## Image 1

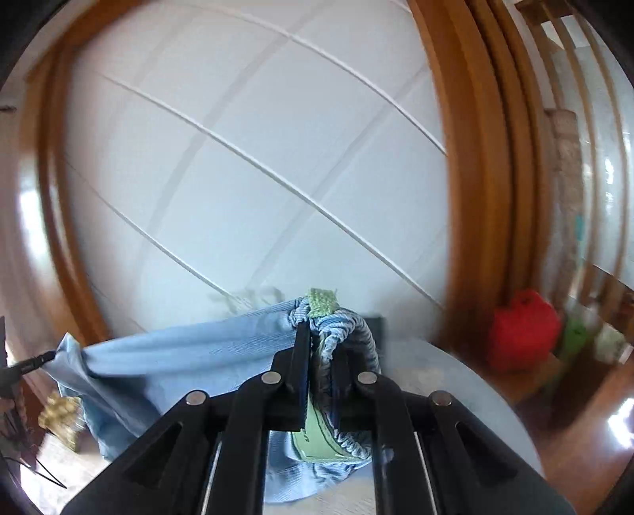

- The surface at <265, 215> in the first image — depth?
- 676 mm
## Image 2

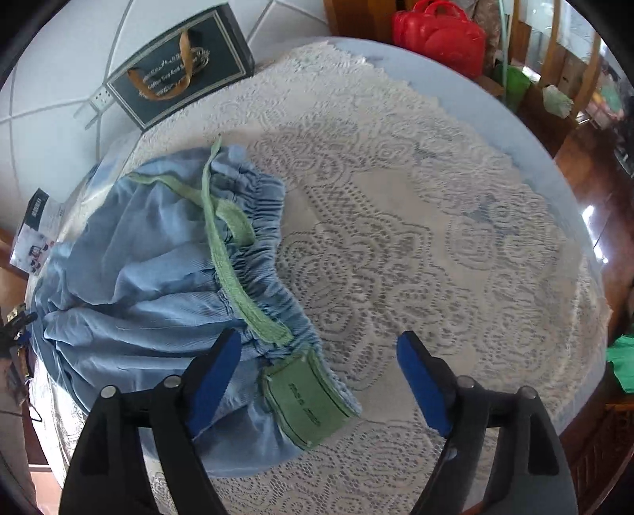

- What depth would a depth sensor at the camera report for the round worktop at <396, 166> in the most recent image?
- 194 mm
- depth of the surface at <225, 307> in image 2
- 158 mm
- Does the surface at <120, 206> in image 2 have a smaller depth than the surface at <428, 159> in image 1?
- yes
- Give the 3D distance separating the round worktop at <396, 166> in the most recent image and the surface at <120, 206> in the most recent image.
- 332 mm
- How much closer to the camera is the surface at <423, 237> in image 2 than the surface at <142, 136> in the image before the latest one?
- 367 mm
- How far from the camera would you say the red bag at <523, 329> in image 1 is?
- 555 mm
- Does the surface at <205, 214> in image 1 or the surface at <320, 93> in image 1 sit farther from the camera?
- the surface at <205, 214> in image 1
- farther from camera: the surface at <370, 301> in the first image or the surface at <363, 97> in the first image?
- the surface at <370, 301> in the first image
